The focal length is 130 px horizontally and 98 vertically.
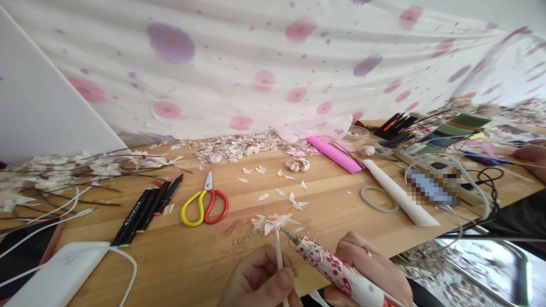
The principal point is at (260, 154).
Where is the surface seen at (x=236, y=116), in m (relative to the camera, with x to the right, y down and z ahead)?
(-0.094, -0.193, 0.520)

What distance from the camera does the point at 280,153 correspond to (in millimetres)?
512

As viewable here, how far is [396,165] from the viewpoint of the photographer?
0.515m

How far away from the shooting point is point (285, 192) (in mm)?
379

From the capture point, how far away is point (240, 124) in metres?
0.554

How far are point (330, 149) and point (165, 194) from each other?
574mm

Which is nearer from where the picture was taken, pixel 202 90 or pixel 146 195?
pixel 146 195

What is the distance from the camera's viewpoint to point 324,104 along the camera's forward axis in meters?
0.588

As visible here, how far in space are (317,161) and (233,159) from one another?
304 mm

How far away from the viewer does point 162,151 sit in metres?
0.486

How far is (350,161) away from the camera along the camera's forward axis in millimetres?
472

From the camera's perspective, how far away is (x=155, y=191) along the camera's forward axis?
34.7 cm

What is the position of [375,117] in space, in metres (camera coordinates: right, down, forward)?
(0.657, -0.277, 0.773)

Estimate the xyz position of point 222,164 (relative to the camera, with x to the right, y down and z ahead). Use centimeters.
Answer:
(-13.0, 4.8, 45.2)

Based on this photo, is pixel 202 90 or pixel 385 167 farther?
pixel 385 167

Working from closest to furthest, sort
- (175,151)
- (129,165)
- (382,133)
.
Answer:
(129,165) < (175,151) < (382,133)

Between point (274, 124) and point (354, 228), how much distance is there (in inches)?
21.01

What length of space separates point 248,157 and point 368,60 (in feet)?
1.988

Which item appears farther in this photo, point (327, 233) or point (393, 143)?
point (393, 143)

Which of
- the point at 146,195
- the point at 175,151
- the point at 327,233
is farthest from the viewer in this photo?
the point at 175,151

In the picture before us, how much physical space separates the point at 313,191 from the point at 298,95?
18.02 inches

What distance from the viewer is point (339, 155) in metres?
0.506

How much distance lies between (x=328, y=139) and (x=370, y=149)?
16.4 centimetres
